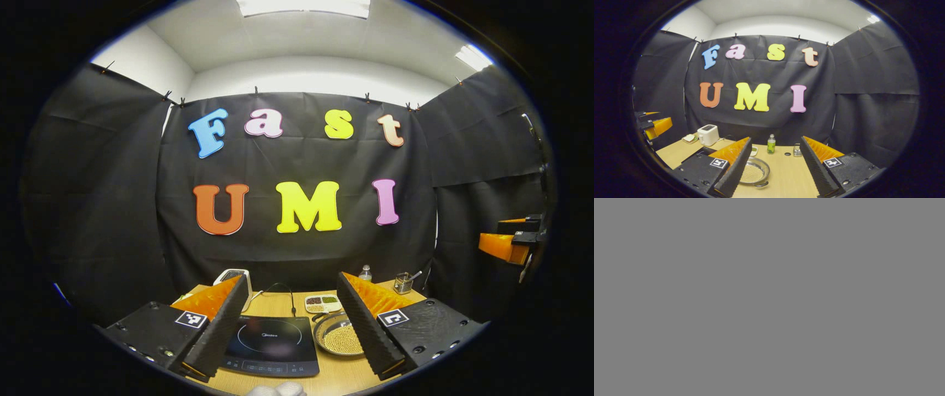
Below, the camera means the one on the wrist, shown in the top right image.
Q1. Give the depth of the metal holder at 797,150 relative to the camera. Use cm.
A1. The camera is 63.5 centimeters from the metal holder at 797,150.

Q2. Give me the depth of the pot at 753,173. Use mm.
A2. The pot at 753,173 sits about 420 millimeters away.

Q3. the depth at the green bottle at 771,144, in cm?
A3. Roughly 65.2 centimeters.

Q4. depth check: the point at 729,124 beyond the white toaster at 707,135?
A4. yes

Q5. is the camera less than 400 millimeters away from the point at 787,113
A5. no

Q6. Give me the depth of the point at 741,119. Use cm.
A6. 92.9 centimeters from the camera.

